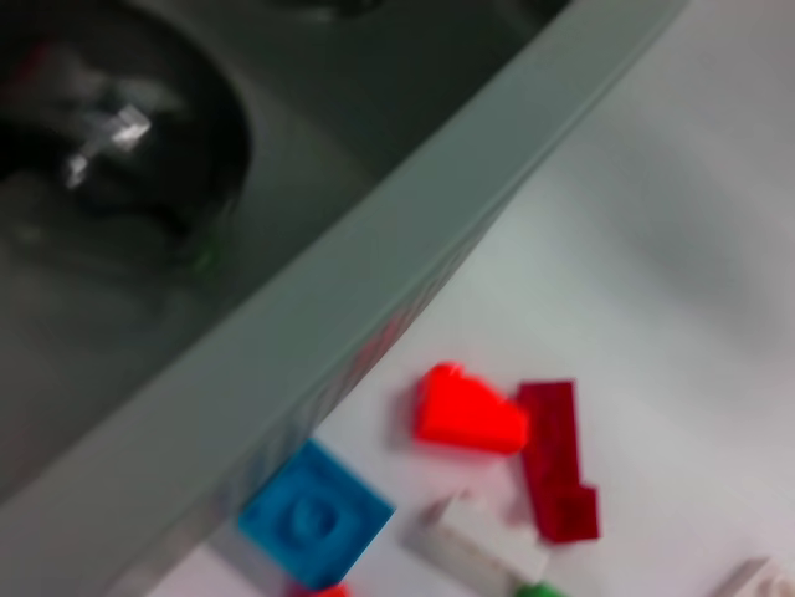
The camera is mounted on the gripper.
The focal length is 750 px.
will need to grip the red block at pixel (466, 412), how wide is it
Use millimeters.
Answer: 22mm
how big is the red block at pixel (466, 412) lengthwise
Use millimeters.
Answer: 34mm
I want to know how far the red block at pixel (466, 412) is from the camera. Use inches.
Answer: 8.7in
